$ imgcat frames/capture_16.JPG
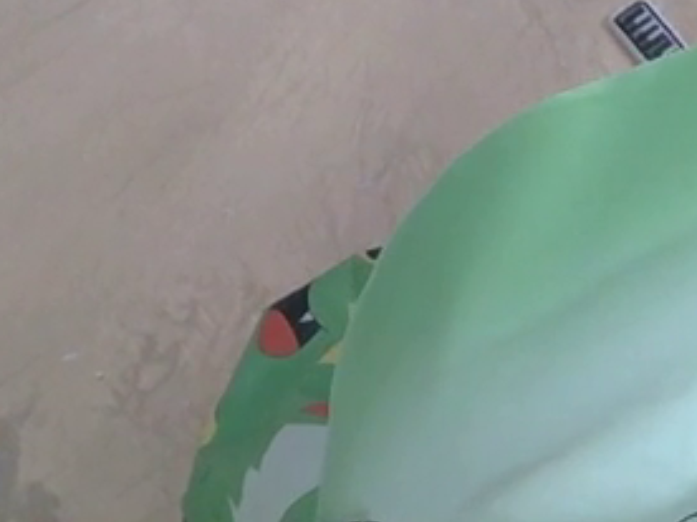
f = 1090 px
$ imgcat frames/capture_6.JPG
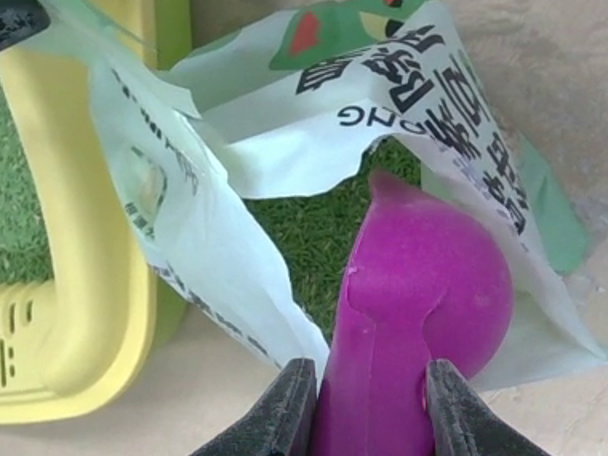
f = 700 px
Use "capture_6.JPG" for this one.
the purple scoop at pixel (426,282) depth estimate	17.6 centimeters
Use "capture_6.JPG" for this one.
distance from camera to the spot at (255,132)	19.7 centimeters
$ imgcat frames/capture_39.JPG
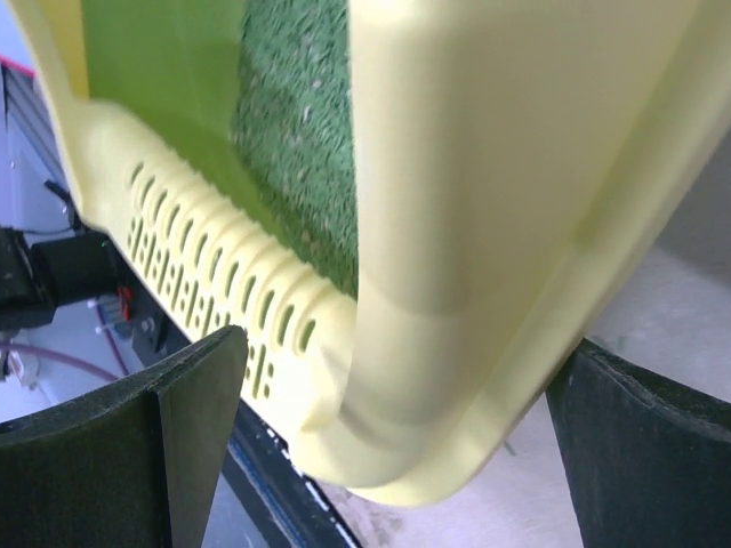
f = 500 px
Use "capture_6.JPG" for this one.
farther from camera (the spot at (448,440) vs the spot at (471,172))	the spot at (471,172)
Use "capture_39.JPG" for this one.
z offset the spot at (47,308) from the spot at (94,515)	36.3 centimeters
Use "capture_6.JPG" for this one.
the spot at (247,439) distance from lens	9.7 centimeters
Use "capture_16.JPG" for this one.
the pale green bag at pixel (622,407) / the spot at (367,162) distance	28.7 centimeters
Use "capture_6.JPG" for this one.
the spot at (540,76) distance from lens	37.3 centimeters
